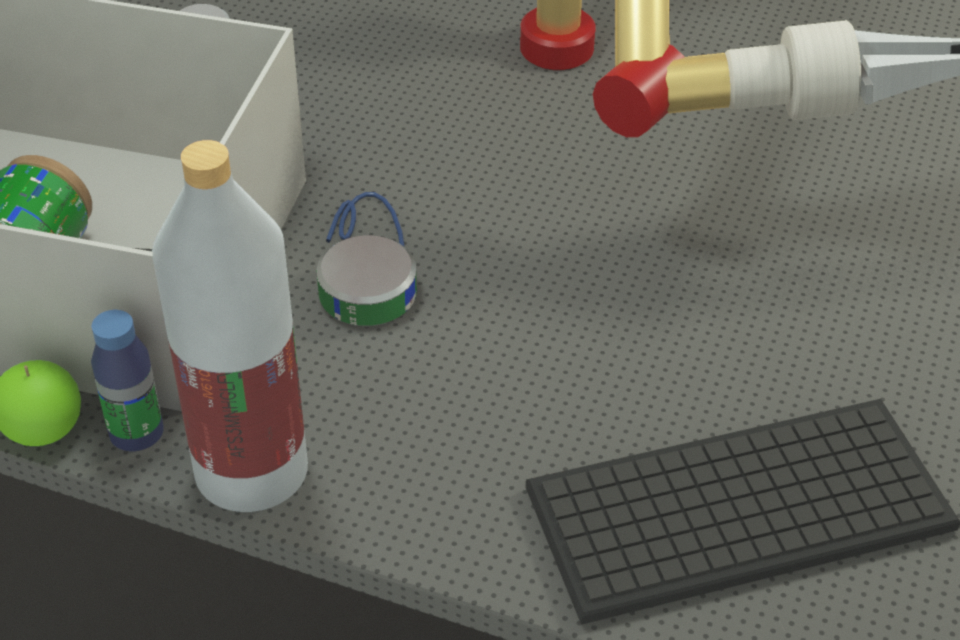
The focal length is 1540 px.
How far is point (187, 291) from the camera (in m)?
1.007
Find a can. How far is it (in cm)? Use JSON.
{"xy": [367, 280], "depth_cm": 129.8}
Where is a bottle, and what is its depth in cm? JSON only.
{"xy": [125, 383], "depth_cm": 115.4}
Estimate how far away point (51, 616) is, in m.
2.204
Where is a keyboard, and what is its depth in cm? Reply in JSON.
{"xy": [736, 509], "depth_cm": 115.5}
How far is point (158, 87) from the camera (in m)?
1.403
